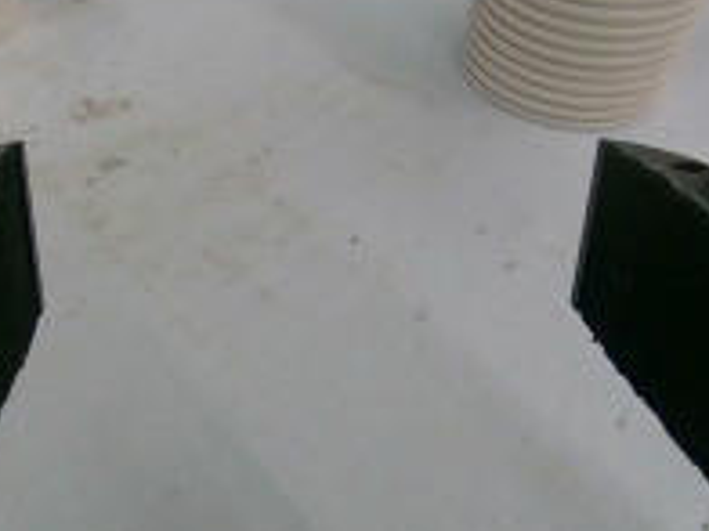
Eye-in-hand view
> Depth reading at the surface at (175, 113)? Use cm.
26.6 centimetres
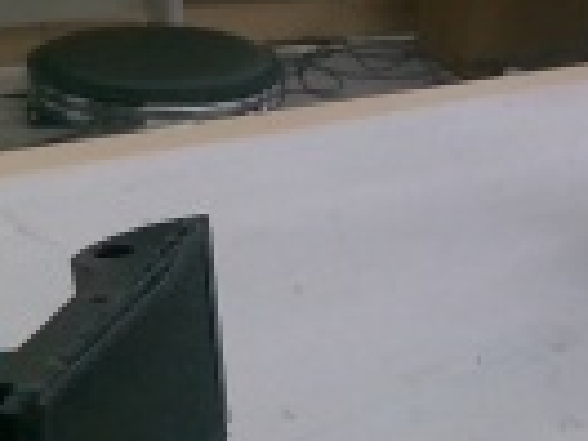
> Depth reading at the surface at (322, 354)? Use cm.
30.3 centimetres
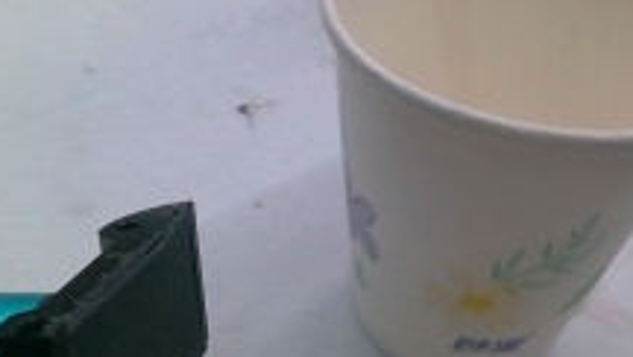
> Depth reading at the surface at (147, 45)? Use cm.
24.2 centimetres
